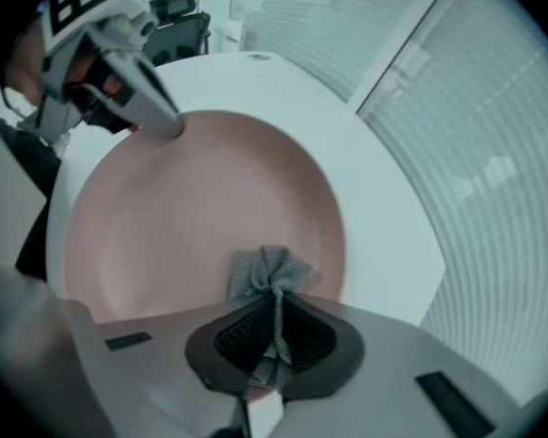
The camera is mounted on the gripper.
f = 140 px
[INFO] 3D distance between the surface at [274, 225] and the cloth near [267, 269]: 1.5 in
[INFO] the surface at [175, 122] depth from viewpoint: 4.4 in
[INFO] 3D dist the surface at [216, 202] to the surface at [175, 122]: 3.7 in
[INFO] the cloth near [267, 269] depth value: 4.4 in
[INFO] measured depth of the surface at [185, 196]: 5.0 in
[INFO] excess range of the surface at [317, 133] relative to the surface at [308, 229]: 2.5 in
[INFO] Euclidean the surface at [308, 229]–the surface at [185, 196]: 4.8 in
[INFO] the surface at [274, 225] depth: 4.9 in
